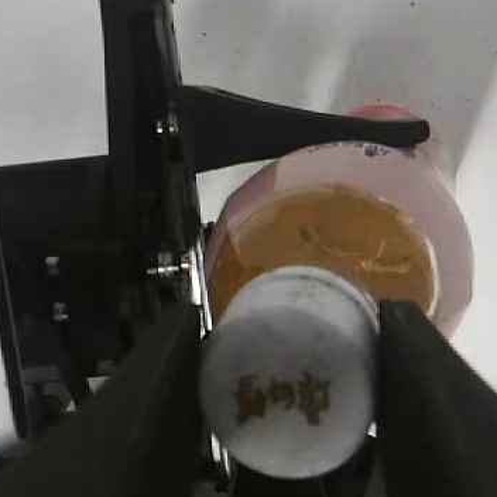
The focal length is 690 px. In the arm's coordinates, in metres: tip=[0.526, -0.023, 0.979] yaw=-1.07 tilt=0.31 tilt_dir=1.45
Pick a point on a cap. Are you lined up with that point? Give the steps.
Cap: pixel (290, 383)
Spot straight below the gripper: (293, 353)
Gap right in the picture ≈ 0.004 m
Gap up in the picture ≈ 0.006 m (measured parallel to the ground, though from here the point appears below the landing spot)
Picture right, in the arm's axes = (cos(yaw), sin(yaw)) = (cos(-1.07), sin(-1.07)) = (0.480, -0.877)
Picture up, in the arm's axes = (-sin(yaw), cos(yaw)) = (0.877, 0.480)
Move = gap right × picture right + gap up × picture up = 0.004 × (0.480, -0.877) + 0.006 × (0.877, 0.480) = (0.007, -0.001) m
Target = tip + move = (0.526, -0.023) + (0.007, -0.001) = (0.533, -0.024) m
Length of the move = √(0.007² + (-0.001)²) = 0.007 m
Lined up (within 0.02 m)? 0.007 < 0.02, so yes
